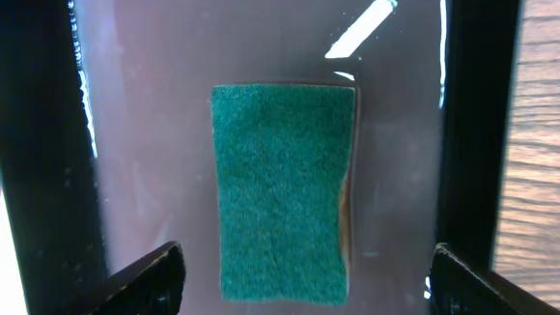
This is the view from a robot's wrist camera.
Question: How far should the jaws open to grab the green sponge at (x=282, y=123)? In cm, please.
Answer: 4.7 centimeters, roughly.

Question: What is the real-world size of the green sponge at (x=282, y=123) at its longest? In cm, please.
Answer: Looks like 8.7 centimeters.

Question: Range to the green sponge at (x=282, y=123)? In cm, please.
Answer: The green sponge at (x=282, y=123) sits about 11.7 centimeters away.

